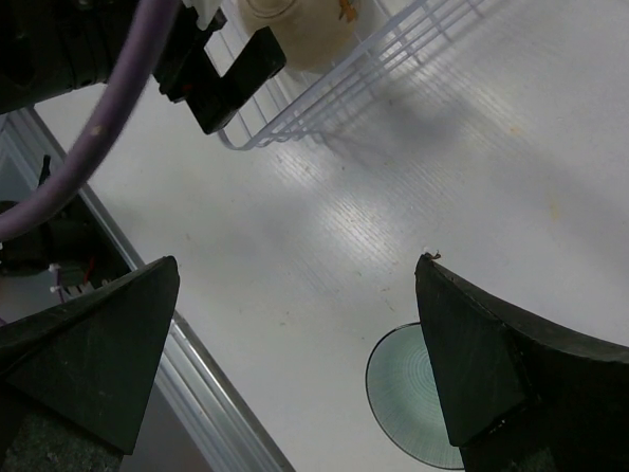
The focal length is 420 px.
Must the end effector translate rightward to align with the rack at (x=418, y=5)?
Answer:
Yes
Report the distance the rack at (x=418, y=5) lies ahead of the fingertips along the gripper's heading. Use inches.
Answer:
8.0
